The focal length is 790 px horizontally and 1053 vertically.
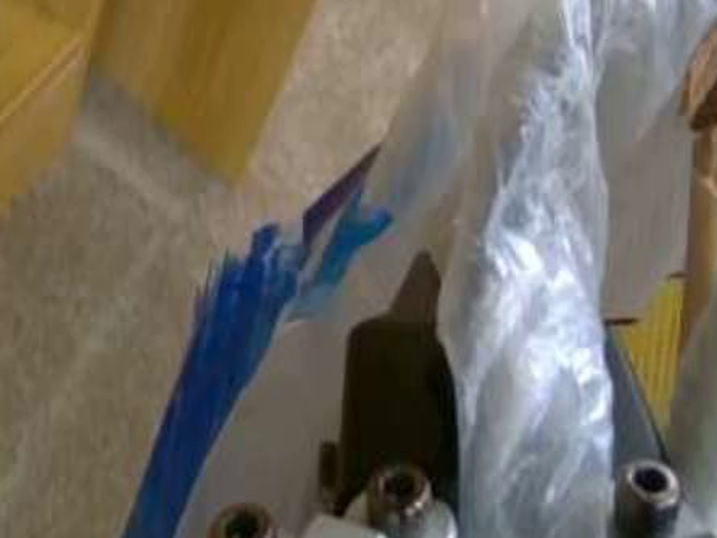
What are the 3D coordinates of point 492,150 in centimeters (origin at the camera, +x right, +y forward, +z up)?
(1.8, 10.4, 1.2)

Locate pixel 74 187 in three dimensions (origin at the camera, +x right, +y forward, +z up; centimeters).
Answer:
(-22.1, 62.7, 4.8)

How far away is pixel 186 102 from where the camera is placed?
0.668 meters

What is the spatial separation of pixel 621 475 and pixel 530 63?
0.045 metres

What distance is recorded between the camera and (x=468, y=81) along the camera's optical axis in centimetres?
12.7

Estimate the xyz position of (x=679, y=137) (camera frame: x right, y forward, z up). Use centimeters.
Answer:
(7.7, 18.5, 2.4)

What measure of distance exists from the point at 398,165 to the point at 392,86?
0.754m

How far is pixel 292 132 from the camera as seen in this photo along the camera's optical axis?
2.521 ft

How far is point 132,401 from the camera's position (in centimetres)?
57.7

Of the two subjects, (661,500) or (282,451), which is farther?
(282,451)

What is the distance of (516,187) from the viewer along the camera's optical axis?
0.334 ft

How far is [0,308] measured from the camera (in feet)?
1.834

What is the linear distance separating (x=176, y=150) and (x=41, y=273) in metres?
0.152

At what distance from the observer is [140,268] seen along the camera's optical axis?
2.056ft

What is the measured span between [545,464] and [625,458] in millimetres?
14

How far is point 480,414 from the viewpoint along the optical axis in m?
0.092

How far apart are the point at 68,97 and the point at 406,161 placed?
0.525 meters

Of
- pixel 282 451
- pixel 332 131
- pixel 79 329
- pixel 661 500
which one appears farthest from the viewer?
pixel 332 131

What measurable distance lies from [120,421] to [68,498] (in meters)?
0.057

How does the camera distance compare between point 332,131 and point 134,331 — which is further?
point 332,131

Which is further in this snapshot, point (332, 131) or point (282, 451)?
point (332, 131)

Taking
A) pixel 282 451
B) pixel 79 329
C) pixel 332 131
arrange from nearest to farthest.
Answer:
pixel 282 451
pixel 79 329
pixel 332 131

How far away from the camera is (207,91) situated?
65.5 cm
